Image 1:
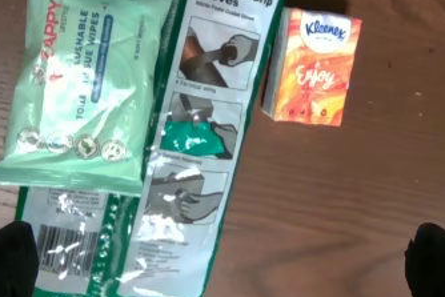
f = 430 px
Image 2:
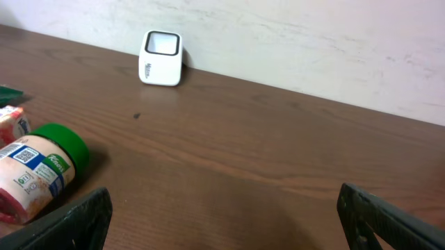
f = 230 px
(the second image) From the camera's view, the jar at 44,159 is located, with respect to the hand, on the left.
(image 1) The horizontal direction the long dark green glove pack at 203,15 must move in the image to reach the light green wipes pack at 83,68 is left.
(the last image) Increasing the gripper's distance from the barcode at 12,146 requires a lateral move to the right.
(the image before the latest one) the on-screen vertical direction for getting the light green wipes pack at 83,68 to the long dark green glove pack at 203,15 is up
